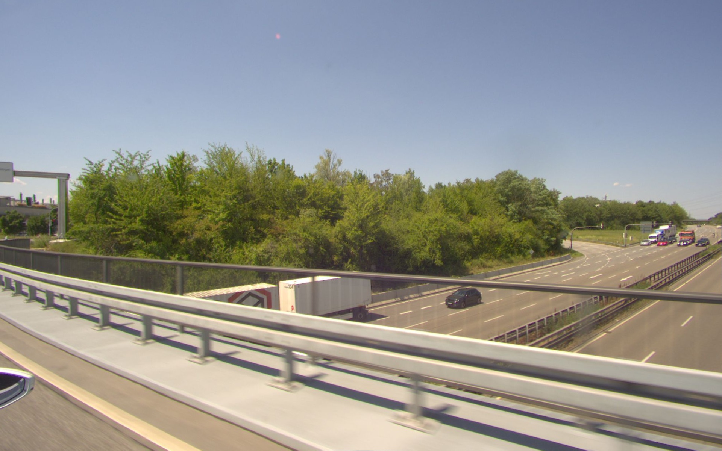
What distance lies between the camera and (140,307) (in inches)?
190

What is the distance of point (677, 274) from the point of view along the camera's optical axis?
47.3 meters

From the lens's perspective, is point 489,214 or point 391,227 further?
point 489,214

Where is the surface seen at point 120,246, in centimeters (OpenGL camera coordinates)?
(-2217, -128, -3393)

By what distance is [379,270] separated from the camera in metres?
41.9

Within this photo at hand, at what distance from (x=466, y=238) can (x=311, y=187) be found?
79.8ft

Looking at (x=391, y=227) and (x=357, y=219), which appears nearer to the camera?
(x=357, y=219)

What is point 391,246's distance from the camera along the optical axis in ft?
142

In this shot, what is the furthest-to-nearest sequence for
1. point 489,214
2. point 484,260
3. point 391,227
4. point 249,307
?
point 489,214, point 484,260, point 391,227, point 249,307

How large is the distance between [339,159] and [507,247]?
30625 mm

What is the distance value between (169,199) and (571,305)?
38.9m

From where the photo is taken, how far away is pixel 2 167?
3840 centimetres

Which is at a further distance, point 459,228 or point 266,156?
point 459,228

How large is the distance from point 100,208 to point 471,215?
49447 millimetres

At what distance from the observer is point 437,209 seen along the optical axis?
4852cm

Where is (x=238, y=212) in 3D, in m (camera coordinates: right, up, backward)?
(-13.22, 2.04, -39.90)

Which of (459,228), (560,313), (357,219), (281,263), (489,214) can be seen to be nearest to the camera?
(560,313)

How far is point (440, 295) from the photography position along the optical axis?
139 ft

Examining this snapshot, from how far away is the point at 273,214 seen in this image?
138 ft

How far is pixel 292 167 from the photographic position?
1836 inches

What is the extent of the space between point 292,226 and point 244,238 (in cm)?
510

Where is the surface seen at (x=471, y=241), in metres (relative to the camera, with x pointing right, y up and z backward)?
(16.45, -1.35, -55.14)

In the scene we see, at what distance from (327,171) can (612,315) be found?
3885cm
